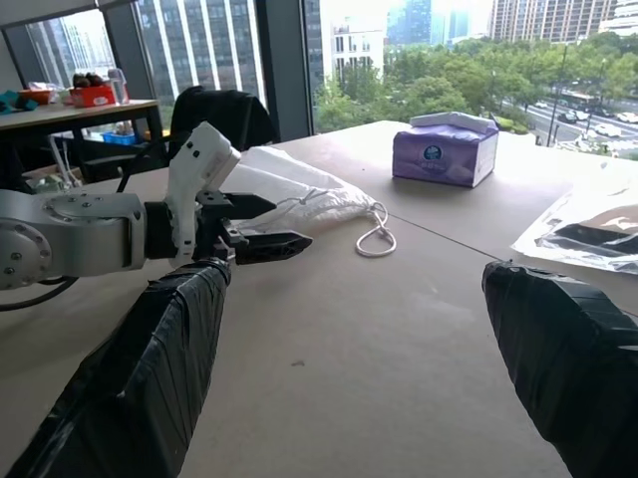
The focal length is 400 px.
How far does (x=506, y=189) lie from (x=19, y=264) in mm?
506

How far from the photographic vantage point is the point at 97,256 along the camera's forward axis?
28.0 centimetres

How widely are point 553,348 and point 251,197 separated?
30.5 cm

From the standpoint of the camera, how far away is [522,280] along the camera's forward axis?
85mm

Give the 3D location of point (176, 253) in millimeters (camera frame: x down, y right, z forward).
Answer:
(10, -110, 315)

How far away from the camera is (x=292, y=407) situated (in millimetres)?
227

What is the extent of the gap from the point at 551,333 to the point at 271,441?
0.175m

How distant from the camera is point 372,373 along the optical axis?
246 mm

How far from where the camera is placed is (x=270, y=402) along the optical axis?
23.1cm

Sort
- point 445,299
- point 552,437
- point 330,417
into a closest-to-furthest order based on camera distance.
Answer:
1. point 552,437
2. point 330,417
3. point 445,299

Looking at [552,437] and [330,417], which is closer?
[552,437]

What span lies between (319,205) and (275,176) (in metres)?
0.084

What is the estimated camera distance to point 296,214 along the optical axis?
0.431 metres

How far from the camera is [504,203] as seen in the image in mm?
462

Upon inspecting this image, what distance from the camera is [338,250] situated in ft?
1.281

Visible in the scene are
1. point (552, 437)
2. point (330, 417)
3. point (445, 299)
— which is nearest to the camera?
point (552, 437)

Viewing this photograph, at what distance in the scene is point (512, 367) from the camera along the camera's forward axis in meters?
0.087

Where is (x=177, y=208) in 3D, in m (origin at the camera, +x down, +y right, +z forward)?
(-0.024, -0.105, 0.302)

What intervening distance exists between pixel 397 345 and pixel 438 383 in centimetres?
4.0

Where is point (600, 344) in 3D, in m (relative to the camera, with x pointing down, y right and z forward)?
(0.016, 0.045, 0.062)

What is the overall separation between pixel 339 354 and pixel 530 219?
0.276m

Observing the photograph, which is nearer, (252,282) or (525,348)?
(525,348)

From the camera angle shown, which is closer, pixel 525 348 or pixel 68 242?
pixel 525 348
